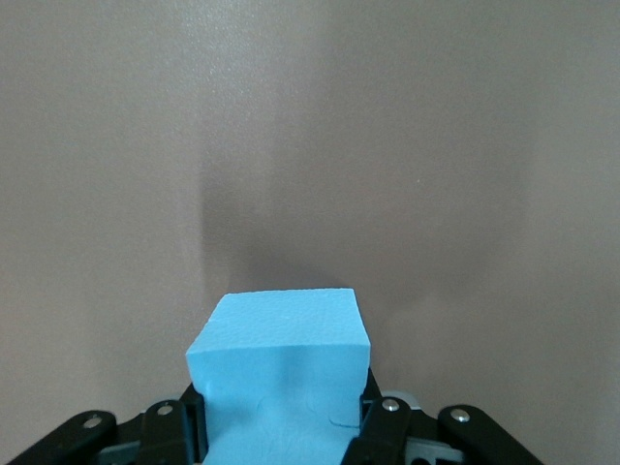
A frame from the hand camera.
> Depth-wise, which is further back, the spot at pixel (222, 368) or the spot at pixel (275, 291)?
The spot at pixel (275, 291).
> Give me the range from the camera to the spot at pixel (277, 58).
16.1 centimeters.
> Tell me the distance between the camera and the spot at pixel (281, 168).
16.9 centimeters.
